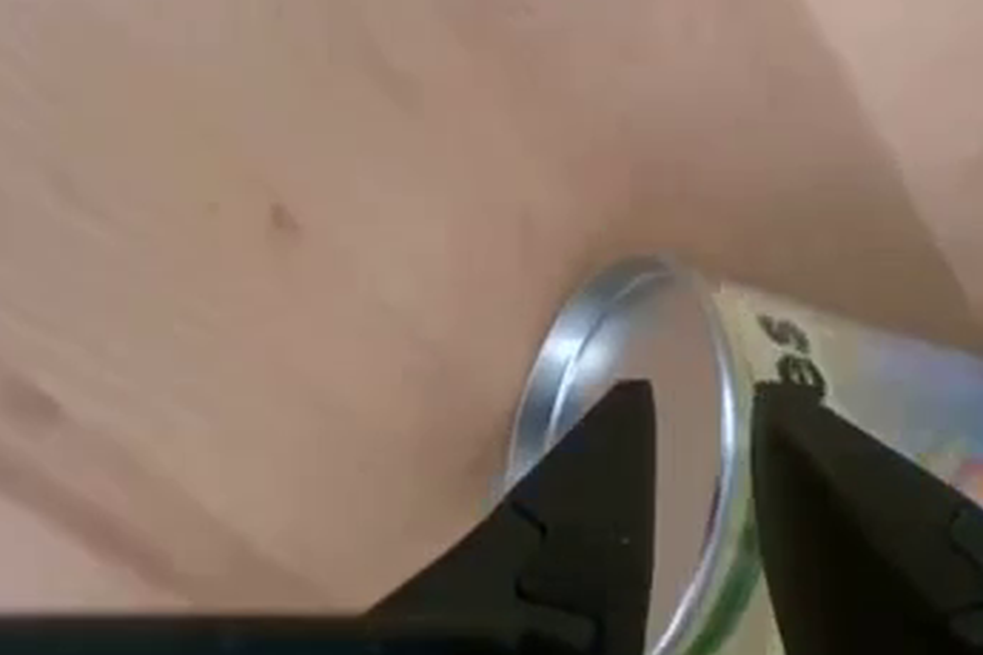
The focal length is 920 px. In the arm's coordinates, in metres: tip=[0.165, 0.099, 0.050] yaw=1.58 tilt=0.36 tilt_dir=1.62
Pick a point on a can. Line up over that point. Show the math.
Can: at (727, 328)
Going straight down, the gripper lands at: (557, 244)
Error right in the image ≈ 0.011 m
Error up in the image ≈ 0.001 m
Image right, in the arm's axes = (cos(yaw), sin(yaw)) = (cos(1.58), sin(1.58)) = (-0.009, 1.000)
Image up, in the arm's axes = (-sin(yaw), cos(yaw)) = (-1.000, -0.009)
Move = error right * image right + error up * image up = 0.011 * (-0.009, 1.000) + 0.001 * (-1.000, -0.009) = (-0.001, 0.011) m
Target = tip + move = (0.165, 0.099) + (-0.001, 0.011) = (0.164, 0.110) m
Length of the move = sqrt((-0.001)^2 + 0.011^2) = 0.011 m
Lined up before moving (within 0.02 m)? 0.011 < 0.02, so yes
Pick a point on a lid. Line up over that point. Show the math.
Lid: at (633, 331)
Going straight down, the gripper lands at: (557, 244)
Error right in the image ≈ 0.008 m
Error up in the image ≈ -0.011 m
Image right, in the arm's axes = (cos(yaw), sin(yaw)) = (cos(1.58), sin(1.58)) = (-0.009, 1.000)
Image up, in the arm's axes = (-sin(yaw), cos(yaw)) = (-1.000, -0.009)
Move = error right * image right + error up * image up = 0.008 * (-0.009, 1.000) + (-0.011) * (-1.000, -0.009) = (0.011, 0.008) m
Target = tip + move = (0.165, 0.099) + (0.011, 0.008) = (0.176, 0.107) m
Length of the move = sqrt(0.011^2 + 0.008^2) = 0.014 m
Lined up before moving (within 0.02 m)? 0.014 < 0.02, so yes
